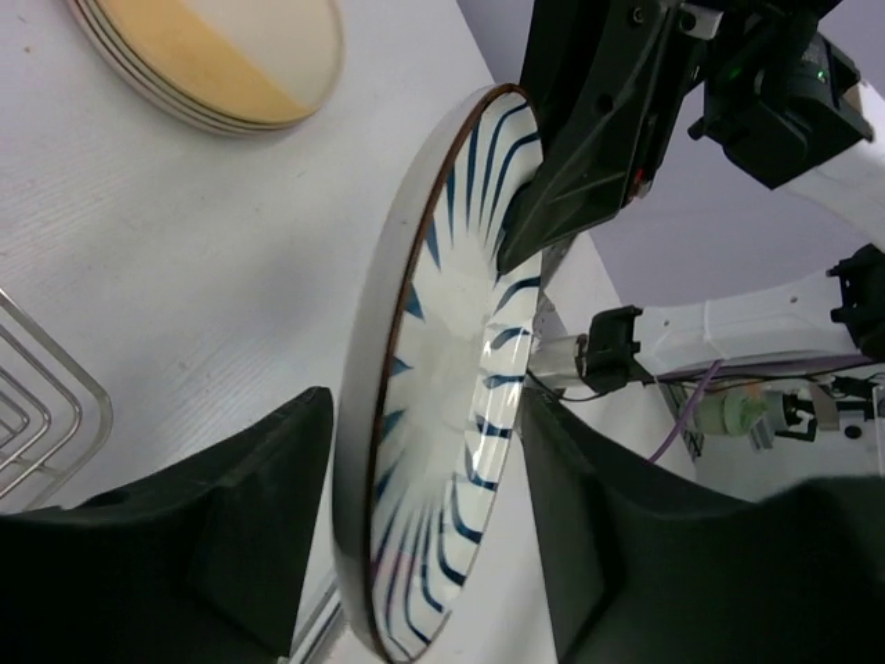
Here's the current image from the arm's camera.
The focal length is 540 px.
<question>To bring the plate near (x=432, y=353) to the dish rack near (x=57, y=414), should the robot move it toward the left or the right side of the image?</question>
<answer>left</answer>
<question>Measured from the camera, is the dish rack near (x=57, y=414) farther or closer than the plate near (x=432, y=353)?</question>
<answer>farther</answer>
